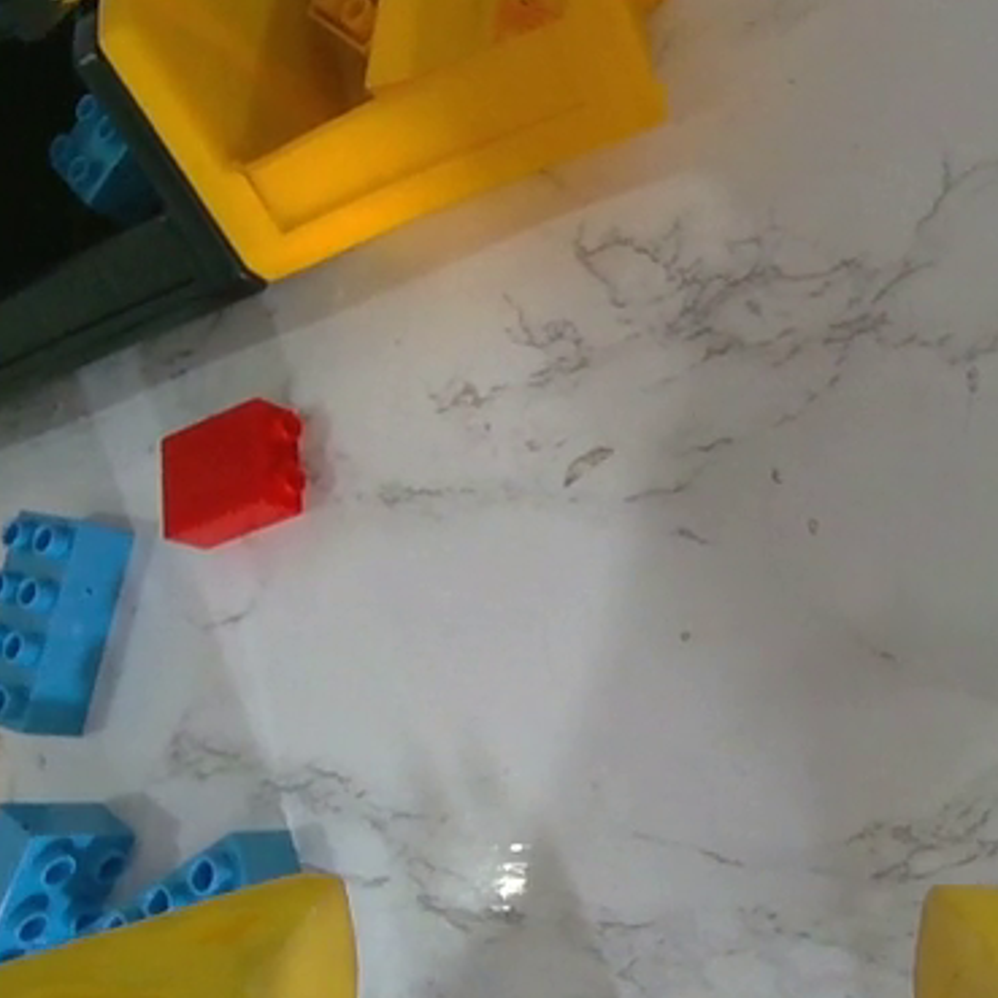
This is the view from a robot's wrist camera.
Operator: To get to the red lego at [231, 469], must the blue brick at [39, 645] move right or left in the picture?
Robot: right
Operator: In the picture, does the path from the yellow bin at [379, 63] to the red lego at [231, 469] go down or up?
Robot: down
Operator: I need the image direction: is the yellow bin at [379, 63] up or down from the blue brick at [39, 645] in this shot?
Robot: up
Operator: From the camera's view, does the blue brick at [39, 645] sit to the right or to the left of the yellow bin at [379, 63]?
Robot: left
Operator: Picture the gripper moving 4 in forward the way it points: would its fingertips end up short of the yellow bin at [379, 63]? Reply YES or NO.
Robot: YES
